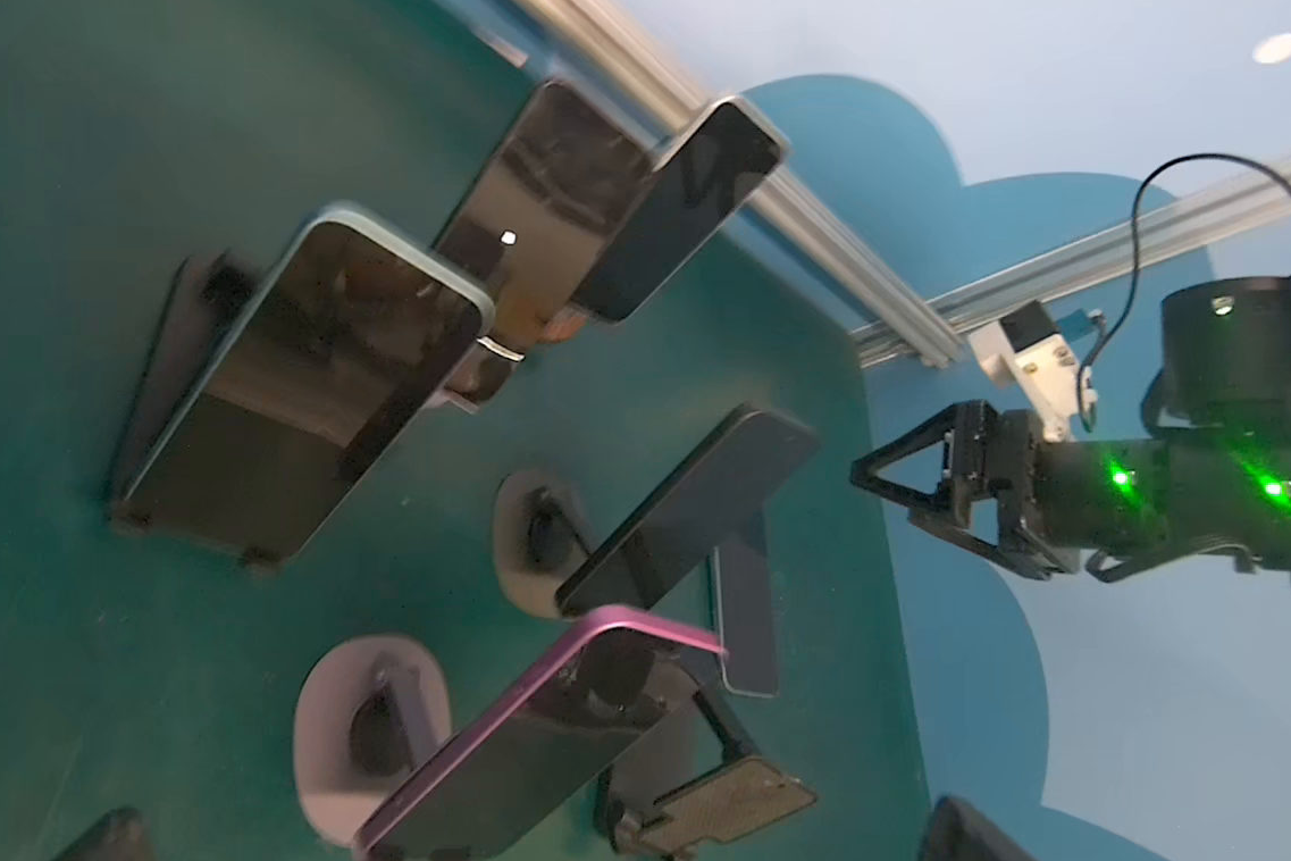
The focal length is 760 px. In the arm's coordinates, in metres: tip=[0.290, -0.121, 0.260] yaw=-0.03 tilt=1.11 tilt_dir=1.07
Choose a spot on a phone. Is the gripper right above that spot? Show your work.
Phone: at (360, 323)
Where the gripper would land: (28, 823)
Offset right in the picture: about 0.035 m
Offset up in the picture: about 0.138 m
Picture right, in the arm's axes = (cos(yaw), sin(yaw)) = (cos(-0.03), sin(-0.03)) = (1.000, -0.030)
Picture up, in the arm's axes = (-sin(yaw), cos(yaw)) = (0.030, 1.000)
Move = offset right * picture right + offset up * picture up = 0.035 * (1.000, -0.030) + 0.138 * (0.030, 1.000) = (0.039, 0.137) m
New position = tip + move = (0.290, -0.121) + (0.039, 0.137) = (0.329, 0.016) m
Distance to move = sqrt(0.039^2 + 0.137^2) = 0.142 m
Lined up (within 0.02 m)? 0.142 >= 0.02, so no
